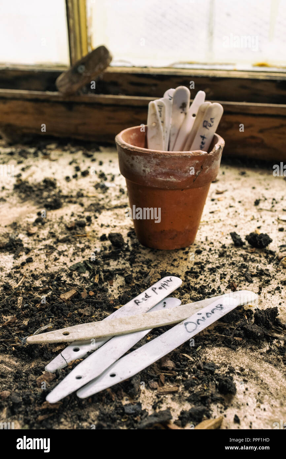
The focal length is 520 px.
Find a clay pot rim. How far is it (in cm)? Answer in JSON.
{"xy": [166, 153], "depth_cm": 39.9}
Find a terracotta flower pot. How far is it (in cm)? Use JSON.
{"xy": [166, 188], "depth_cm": 41.5}
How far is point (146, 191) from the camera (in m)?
0.425
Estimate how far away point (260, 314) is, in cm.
37.7
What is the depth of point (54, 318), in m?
0.381
